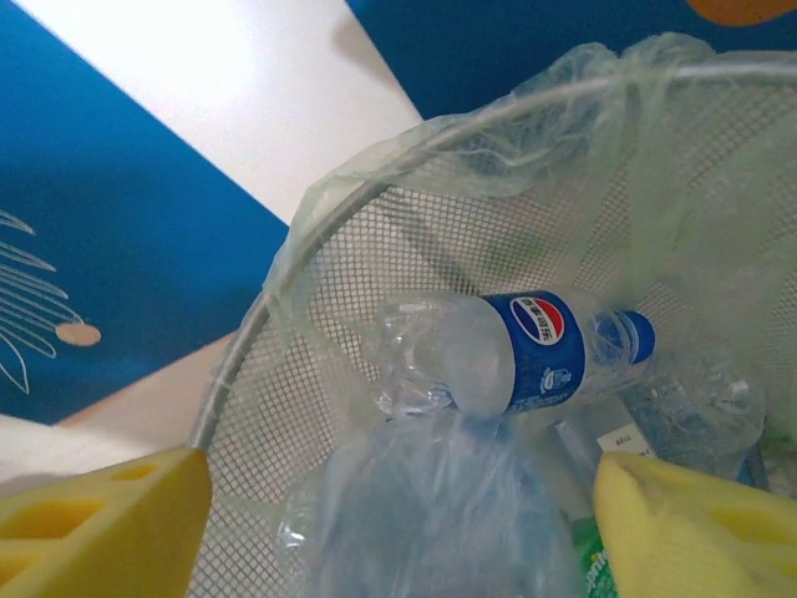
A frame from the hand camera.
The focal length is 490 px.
**Question:** how much further forward from fingertips to the blue label
**Answer:** 12 cm

**Question:** The blue label sits on which side of the fingers, left or right?
**Answer:** right

